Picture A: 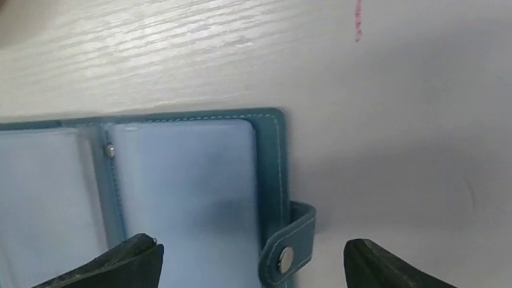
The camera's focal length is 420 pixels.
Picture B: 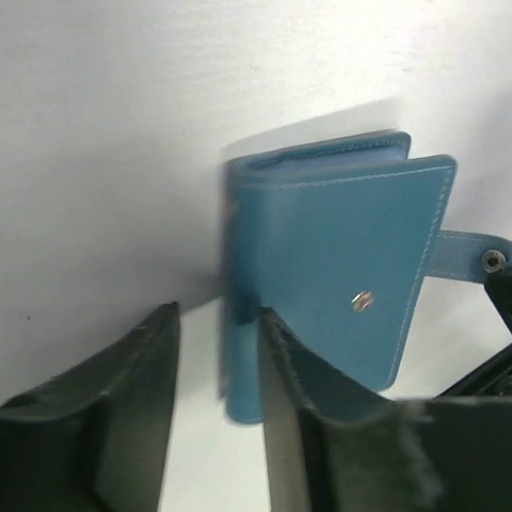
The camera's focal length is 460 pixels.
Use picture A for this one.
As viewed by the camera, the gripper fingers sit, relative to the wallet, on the right.
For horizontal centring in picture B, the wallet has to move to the left.
